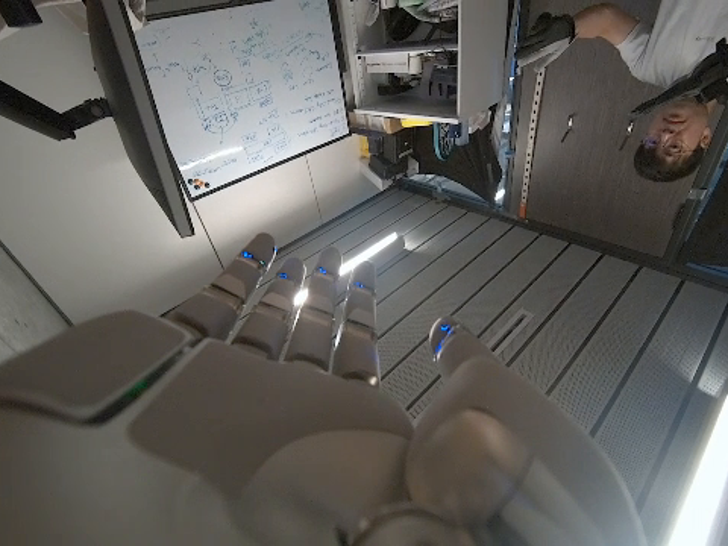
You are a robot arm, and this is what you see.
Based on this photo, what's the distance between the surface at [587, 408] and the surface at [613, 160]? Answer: Around 126 centimetres.
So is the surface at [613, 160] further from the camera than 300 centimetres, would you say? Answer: No.
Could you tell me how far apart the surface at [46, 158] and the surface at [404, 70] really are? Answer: Around 197 centimetres.
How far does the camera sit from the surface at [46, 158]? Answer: Around 170 centimetres.
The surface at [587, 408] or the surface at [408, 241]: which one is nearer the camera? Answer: The surface at [587, 408].
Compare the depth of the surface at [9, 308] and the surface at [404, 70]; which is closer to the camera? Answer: The surface at [9, 308].
